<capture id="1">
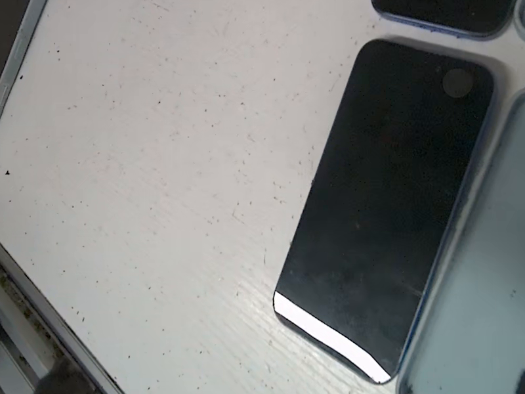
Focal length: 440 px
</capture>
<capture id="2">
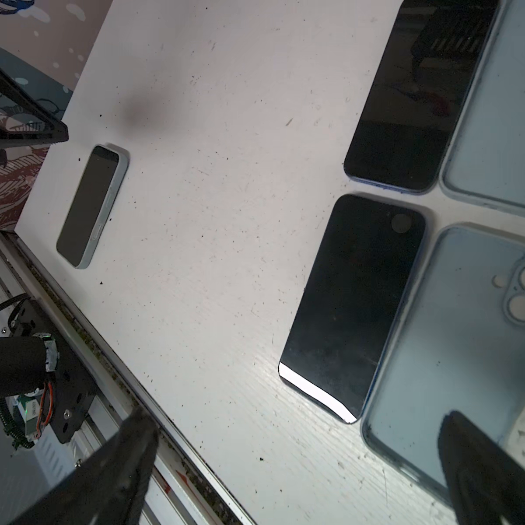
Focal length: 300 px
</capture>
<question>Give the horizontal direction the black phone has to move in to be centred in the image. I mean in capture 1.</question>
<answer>left</answer>
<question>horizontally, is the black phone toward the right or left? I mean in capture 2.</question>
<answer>right</answer>
